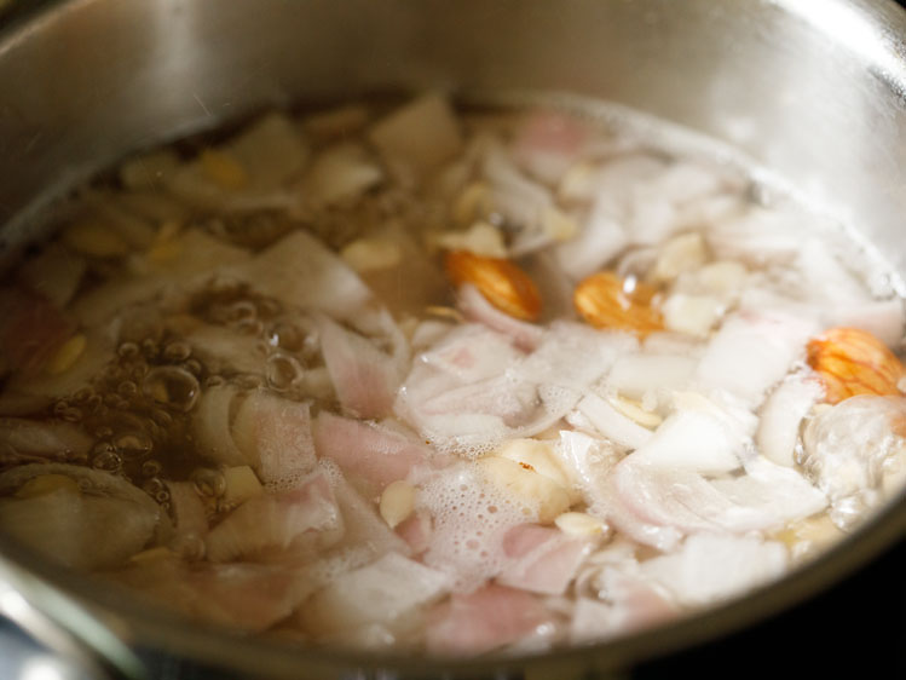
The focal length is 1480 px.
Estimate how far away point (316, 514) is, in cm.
26.6
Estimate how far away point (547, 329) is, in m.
0.30
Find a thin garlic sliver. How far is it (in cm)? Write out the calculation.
Pixel: (635, 411)
Edges: (607, 397), (659, 424)
Size in the image = √((659 − 607)² + (424 − 397)²) = 59 px
Physical size ≈ 1.1 cm
Depth = focal length × physical size / size in the image = 1480 × 1.1 / 59 = 27.6 cm
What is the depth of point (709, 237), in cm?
32.4
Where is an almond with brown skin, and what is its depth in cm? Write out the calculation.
Pixel: (496, 283)
Edges: (446, 254), (540, 307)
Size in the image = √((540 − 446)² + (307 − 254)²) = 108 px
Physical size ≈ 2.3 cm
Depth = focal length × physical size / size in the image = 1480 × 2.3 / 108 = 31.5 cm
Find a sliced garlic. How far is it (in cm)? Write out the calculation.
Pixel: (526, 487)
Edges: (480, 459), (566, 510)
Size in the image = √((566 − 480)² + (510 − 459)²) = 100 px
Physical size ≈ 1.8 cm
Depth = focal length × physical size / size in the image = 1480 × 1.8 / 100 = 26.6 cm
